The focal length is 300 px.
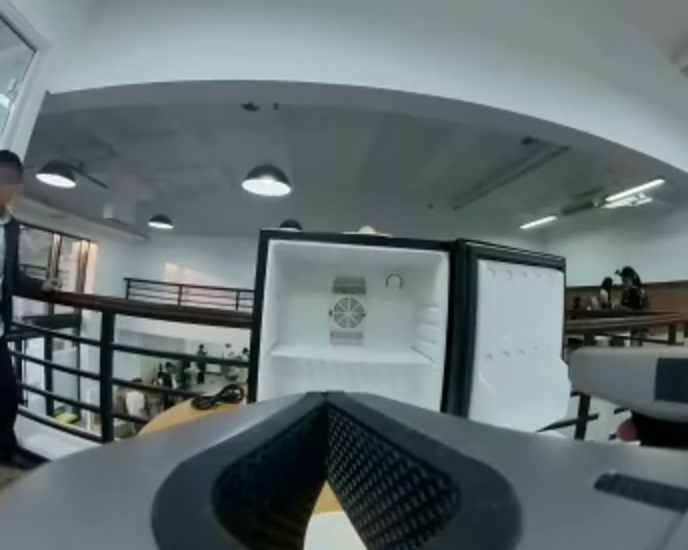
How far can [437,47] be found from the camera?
1394 millimetres

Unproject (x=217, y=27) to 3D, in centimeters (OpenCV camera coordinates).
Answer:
(-69.6, -137.9, 128.2)

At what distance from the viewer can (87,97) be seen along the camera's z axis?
4.021 ft

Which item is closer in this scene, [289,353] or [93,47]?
[289,353]

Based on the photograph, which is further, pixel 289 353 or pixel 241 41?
pixel 241 41

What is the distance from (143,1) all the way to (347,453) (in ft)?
8.192

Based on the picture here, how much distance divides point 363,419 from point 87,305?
5.504 feet

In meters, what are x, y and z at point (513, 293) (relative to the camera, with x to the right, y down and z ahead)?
(0.362, 0.043, 0.611)

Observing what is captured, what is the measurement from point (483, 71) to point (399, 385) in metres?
1.686

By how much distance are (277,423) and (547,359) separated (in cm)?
77.6

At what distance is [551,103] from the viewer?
1454 millimetres

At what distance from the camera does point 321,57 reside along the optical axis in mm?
1319

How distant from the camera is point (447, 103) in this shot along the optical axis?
1.394 m

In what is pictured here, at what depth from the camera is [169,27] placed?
125.4 centimetres

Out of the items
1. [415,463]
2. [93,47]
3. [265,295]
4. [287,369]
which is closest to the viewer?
[415,463]

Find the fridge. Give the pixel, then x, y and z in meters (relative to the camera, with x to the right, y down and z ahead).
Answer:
(355, 321), at (0.029, 0.120, 0.786)

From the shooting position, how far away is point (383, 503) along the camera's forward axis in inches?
3.20

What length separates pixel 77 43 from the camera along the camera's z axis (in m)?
1.181
